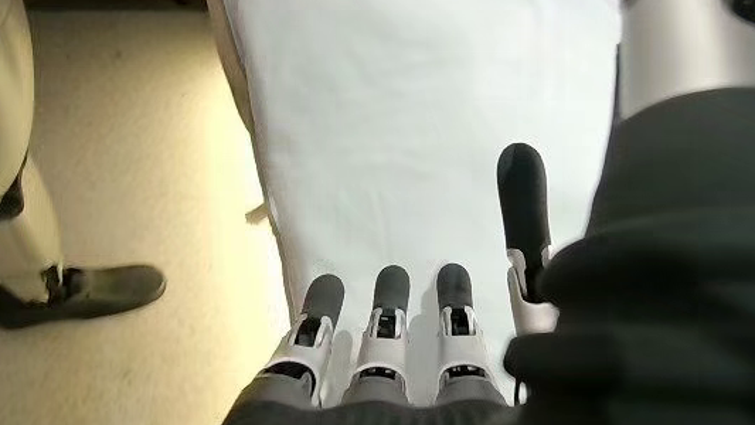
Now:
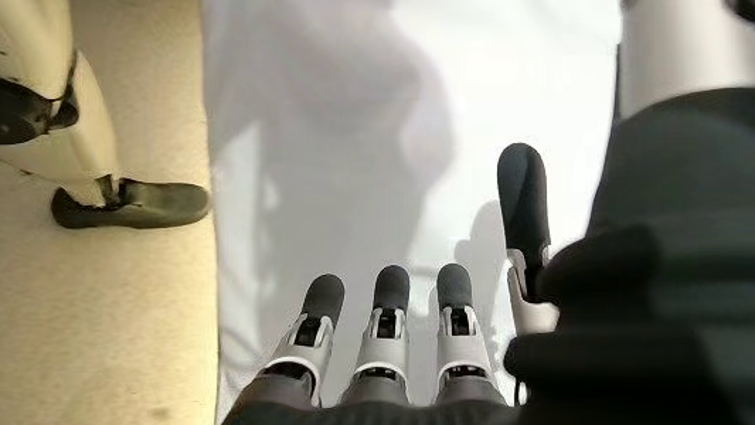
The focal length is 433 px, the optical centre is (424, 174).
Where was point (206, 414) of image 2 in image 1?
out of view
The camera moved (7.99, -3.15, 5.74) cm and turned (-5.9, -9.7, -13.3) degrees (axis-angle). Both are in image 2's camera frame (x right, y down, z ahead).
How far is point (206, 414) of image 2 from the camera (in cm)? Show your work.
Same point in image 1: out of view, so can't triangulate
Depth ≈ 49.7 cm
